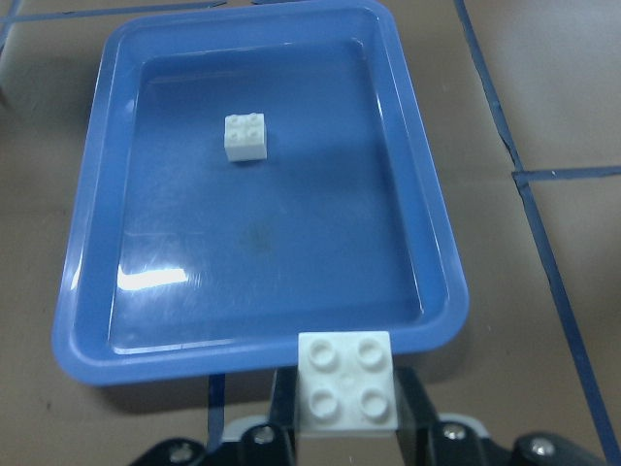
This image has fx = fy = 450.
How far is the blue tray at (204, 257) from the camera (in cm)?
32.7
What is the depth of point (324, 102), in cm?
40.6
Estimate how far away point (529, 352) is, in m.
0.294
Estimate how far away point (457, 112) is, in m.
0.397
